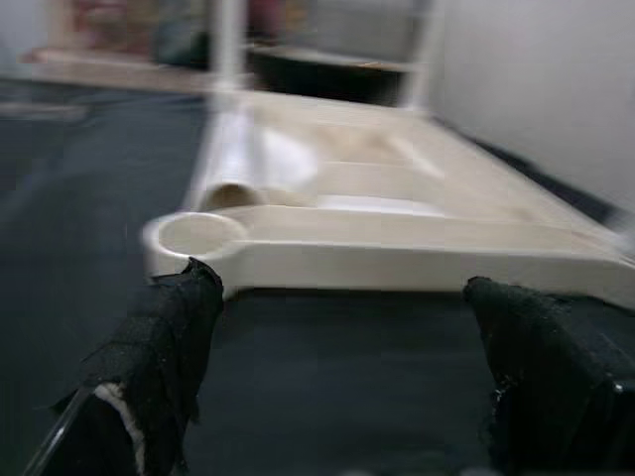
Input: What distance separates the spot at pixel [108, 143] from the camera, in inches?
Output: 18.5 in
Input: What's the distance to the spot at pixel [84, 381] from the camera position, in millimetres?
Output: 57 mm
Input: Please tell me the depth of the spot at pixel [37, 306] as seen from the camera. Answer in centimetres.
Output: 22.9 cm
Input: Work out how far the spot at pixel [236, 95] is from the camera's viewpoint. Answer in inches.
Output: 22.1 in
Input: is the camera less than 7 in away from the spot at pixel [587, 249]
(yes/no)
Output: no
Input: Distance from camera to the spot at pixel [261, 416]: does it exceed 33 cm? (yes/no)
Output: no
